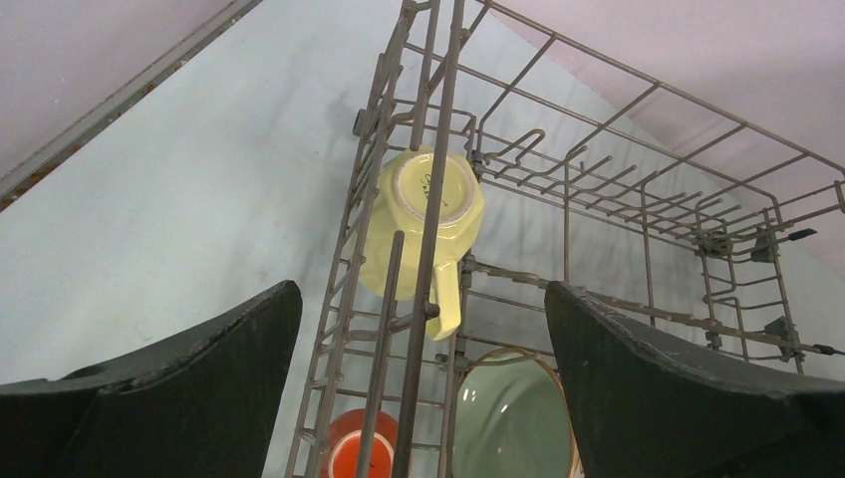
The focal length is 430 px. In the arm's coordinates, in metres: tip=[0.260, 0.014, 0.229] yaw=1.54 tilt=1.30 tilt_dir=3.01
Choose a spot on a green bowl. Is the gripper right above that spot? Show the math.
Green bowl: at (514, 438)
Spot straight below the gripper: (417, 290)
Gap right in the picture ≈ 0.131 m
Gap up in the picture ≈ -0.054 m
Picture right, in the arm's axes = (cos(yaw), sin(yaw)) = (cos(1.54), sin(1.54)) = (0.031, 1.000)
Picture up, in the arm's axes = (-sin(yaw), cos(yaw)) = (-1.000, 0.031)
Move = gap right * picture right + gap up * picture up = 0.131 * (0.031, 1.000) + (-0.054) * (-1.000, 0.031) = (0.058, 0.129) m
New position = tip + move = (0.260, 0.014) + (0.058, 0.129) = (0.318, 0.143) m
Length of the move = sqrt(0.058^2 + 0.129^2) = 0.141 m
Lined up (within 0.02 m)? 0.141 >= 0.02, so no
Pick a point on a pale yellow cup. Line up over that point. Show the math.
Pale yellow cup: at (400, 203)
Spot straight below the gripper: (417, 290)
Gap right in the picture ≈ 0.009 m (as if seen from straight overhead; perspective puts the point's pixel left of the landing spot)
Gap up in the picture ≈ 0.062 m
Picture right, in the arm's axes = (cos(yaw), sin(yaw)) = (cos(1.54), sin(1.54)) = (0.031, 1.000)
Picture up, in the arm's axes = (-sin(yaw), cos(yaw)) = (-1.000, 0.031)
Move = gap right * picture right + gap up * picture up = 0.009 * (0.031, 1.000) + 0.062 * (-1.000, 0.031) = (-0.062, 0.011) m
New position = tip + move = (0.260, 0.014) + (-0.062, 0.011) = (0.198, 0.025) m
Length of the move = sqrt((-0.062)^2 + 0.011^2) = 0.063 m
Lined up before the move (within 0.02 m)? 0.063 >= 0.02, so no
